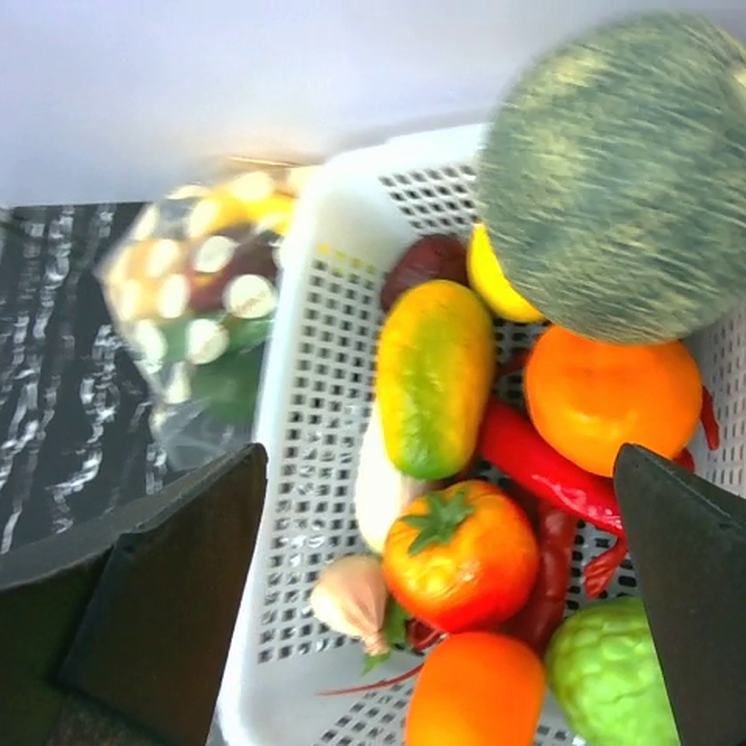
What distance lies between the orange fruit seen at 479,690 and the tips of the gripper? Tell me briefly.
approx 6.4in

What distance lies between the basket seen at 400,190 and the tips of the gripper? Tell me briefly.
approx 10.1in

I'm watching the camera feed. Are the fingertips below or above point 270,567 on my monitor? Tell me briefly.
The fingertips appear above point 270,567 in the picture.

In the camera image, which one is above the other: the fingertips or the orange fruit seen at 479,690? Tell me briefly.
In the camera image, the fingertips are above the orange fruit seen at 479,690.

